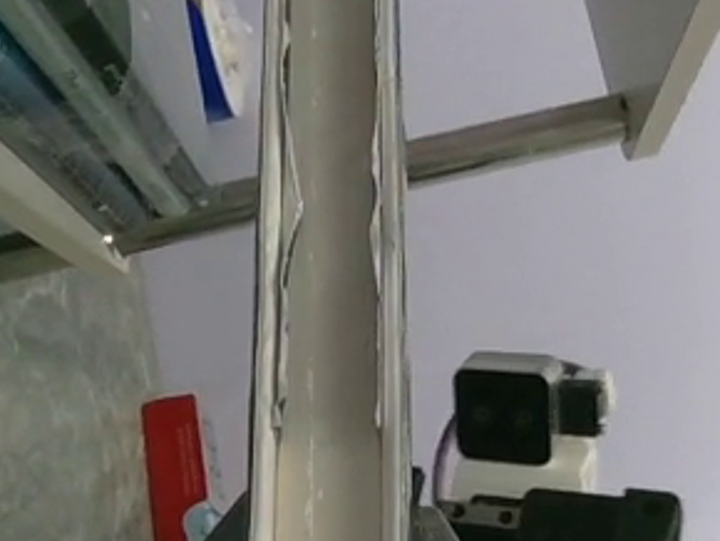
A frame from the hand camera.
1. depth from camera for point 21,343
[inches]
Close to 20.8 in.
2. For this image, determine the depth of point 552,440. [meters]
0.388 m, roughly.
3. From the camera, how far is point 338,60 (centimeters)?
Depth: 11.5 cm.
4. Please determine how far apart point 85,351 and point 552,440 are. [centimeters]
Somewhere around 34.3 cm.
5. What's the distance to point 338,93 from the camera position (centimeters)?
Somewhere near 11.3 cm.
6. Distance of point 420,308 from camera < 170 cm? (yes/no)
yes
